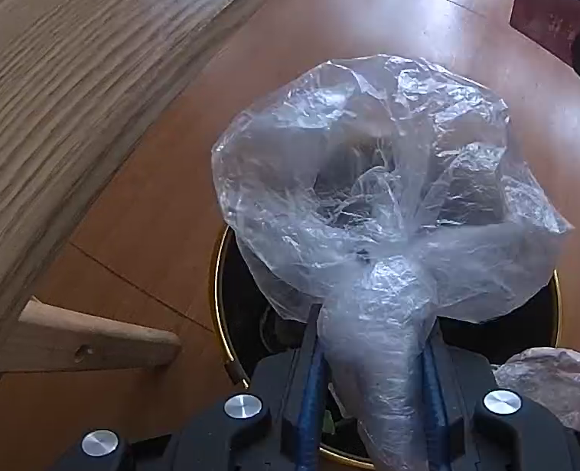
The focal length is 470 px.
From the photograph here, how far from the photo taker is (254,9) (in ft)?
0.473

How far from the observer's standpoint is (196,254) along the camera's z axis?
567 millimetres

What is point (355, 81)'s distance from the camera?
0.137 m

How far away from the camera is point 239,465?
0.229 feet

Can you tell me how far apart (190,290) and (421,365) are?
0.473 meters

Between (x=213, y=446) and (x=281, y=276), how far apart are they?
52mm

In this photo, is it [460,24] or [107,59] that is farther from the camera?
[460,24]

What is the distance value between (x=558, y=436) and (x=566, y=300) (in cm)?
62.8

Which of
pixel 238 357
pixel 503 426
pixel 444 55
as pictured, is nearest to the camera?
pixel 503 426

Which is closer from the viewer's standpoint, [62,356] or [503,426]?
[503,426]

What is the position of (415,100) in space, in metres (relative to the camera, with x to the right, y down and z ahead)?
(0.036, -0.039, 0.129)

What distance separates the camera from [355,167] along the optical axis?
0.128 metres

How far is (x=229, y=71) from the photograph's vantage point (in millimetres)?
702

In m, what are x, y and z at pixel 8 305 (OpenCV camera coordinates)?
(-0.062, 0.016, 0.090)

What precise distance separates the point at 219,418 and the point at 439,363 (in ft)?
0.146

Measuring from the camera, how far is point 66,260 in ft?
1.784

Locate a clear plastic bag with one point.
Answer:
(380, 179)

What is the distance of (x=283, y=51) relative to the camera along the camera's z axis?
734 millimetres

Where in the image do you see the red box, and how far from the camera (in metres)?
[579, 11], 0.111 metres
